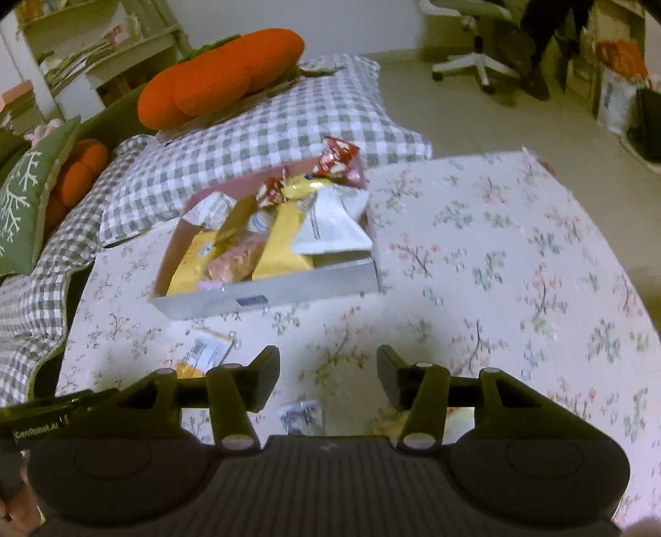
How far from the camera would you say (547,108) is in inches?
41.20

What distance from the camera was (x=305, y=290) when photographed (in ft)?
0.939

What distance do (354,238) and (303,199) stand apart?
9.9 cm

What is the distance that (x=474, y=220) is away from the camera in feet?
1.033

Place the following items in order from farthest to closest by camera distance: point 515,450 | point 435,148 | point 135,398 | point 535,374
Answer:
point 435,148 → point 535,374 → point 135,398 → point 515,450

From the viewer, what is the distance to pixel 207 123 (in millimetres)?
501

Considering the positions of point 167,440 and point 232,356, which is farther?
point 232,356

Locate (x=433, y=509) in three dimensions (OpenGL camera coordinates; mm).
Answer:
(17, -37, -37)

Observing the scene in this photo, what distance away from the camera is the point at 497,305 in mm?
250

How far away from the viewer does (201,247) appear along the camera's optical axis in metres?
0.334

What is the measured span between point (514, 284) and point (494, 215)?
9.8 centimetres

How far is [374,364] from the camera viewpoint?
24.8cm

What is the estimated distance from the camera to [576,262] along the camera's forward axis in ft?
0.819

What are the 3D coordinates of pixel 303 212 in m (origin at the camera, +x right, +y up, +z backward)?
(-0.024, 0.069, -0.309)

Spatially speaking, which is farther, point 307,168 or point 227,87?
point 227,87

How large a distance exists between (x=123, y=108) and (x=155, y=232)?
1.628 ft

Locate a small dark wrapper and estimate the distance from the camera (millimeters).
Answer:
(300,413), 234 millimeters

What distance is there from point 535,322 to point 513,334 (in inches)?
1.07
